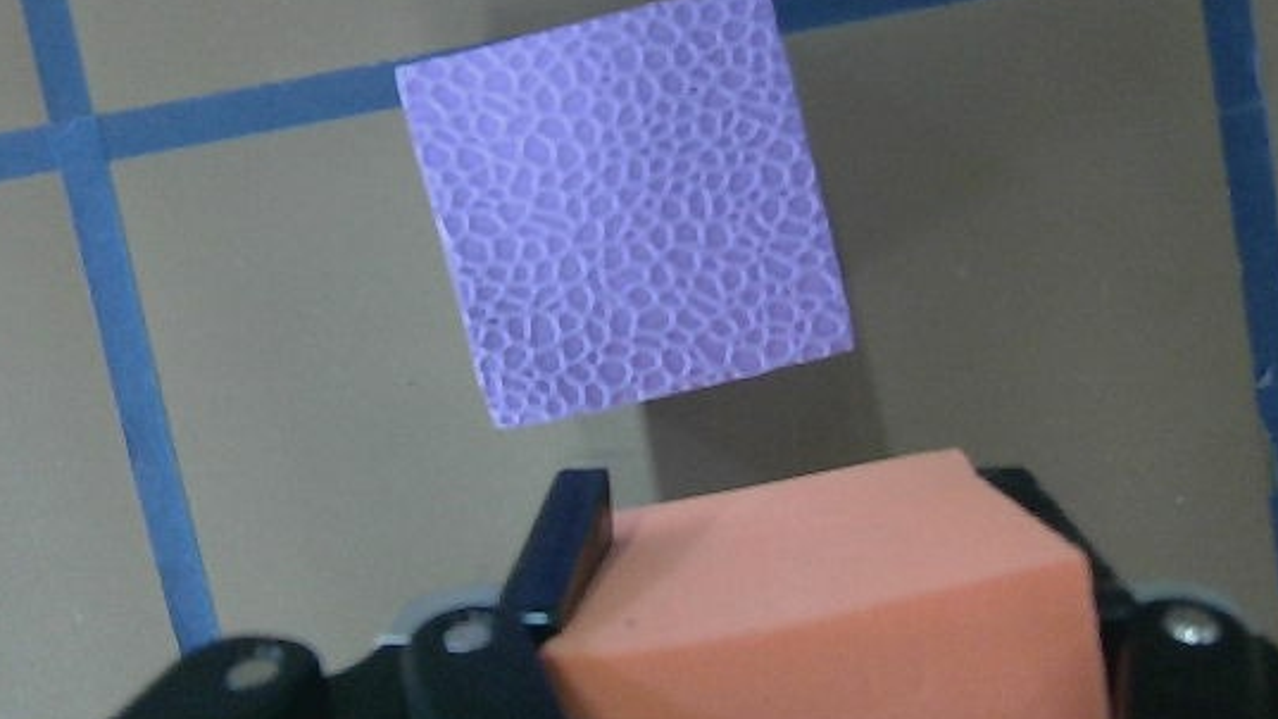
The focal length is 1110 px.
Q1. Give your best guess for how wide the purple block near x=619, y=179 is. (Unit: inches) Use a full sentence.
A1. In reality, the purple block near x=619, y=179 is 2 in wide.

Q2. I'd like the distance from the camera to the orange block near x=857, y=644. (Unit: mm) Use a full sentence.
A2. From the lens, the orange block near x=857, y=644 is about 104 mm away.

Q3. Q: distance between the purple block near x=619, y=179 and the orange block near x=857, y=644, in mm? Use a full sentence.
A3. Measured point to point, the purple block near x=619, y=179 and the orange block near x=857, y=644 are 84 mm apart.

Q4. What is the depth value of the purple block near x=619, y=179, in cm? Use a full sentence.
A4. The purple block near x=619, y=179 has a depth from the camera of 17 cm.

